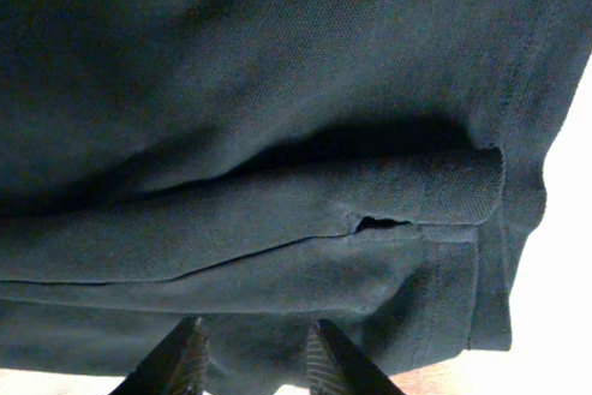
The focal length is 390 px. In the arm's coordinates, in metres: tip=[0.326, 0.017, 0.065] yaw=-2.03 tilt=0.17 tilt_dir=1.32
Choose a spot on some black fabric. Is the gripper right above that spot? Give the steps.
Black fabric: pixel (239, 153)
Where the gripper would land: (286, 201)
Error right in the picture ≈ -0.021 m
Error up in the picture ≈ 0.018 m
Picture right, in the arm's axes = (cos(yaw), sin(yaw)) = (cos(-2.03), sin(-2.03)) = (-0.443, -0.896)
Picture up, in the arm's axes = (-sin(yaw), cos(yaw)) = (0.896, -0.443)
Move = error right × picture right + error up × picture up = -0.021 × (-0.443, -0.896) + 0.018 × (0.896, -0.443) = (0.025, 0.011) m
Target = tip + move = (0.326, 0.017) + (0.025, 0.011) = (0.351, 0.028) m
Length of the move = √(0.025² + 0.011²) = 0.027 m
Lined up (within 0.02 m)? 0.027 ≥ 0.02, so no
